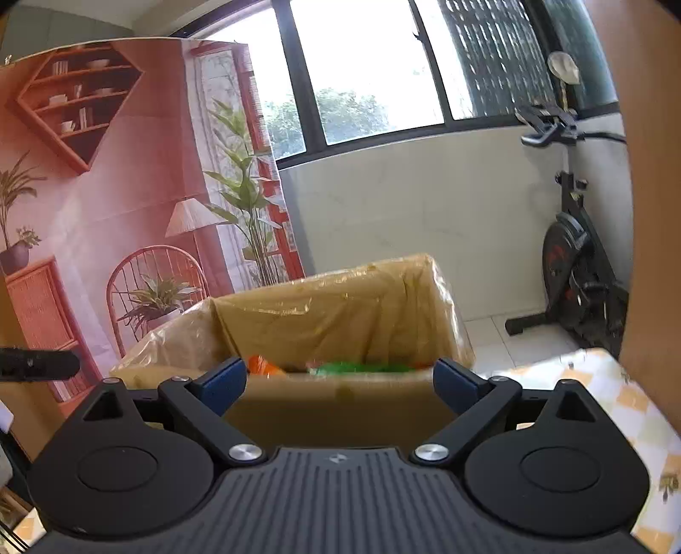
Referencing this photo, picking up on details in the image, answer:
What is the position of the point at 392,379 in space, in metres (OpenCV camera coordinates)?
(0.030, 0.051, 0.161)

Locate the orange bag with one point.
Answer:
(264, 365)

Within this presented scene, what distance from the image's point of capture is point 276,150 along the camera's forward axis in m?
1.714

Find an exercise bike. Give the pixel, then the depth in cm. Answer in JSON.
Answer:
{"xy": [583, 273], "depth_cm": 73.3}

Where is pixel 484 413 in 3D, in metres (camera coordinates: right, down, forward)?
(0.037, 0.032, 0.068)

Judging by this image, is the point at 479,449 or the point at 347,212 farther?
the point at 347,212

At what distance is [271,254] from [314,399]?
126.1 cm

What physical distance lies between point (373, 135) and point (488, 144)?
609 mm

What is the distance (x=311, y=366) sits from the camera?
384 mm

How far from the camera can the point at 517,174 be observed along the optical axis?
1.303m

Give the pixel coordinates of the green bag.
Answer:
(362, 367)

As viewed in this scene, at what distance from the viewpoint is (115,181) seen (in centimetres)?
85.8

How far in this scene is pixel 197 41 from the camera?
1.012 m

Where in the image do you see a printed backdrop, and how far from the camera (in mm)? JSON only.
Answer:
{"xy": [107, 192], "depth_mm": 838}

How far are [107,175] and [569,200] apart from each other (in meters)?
1.690

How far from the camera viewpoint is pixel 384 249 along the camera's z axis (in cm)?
159.3

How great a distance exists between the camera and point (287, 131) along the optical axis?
166.2 centimetres

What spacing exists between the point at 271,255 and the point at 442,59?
1.386m

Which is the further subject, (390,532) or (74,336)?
(74,336)

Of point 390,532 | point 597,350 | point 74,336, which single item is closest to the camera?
point 390,532

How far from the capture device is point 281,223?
4.665 ft
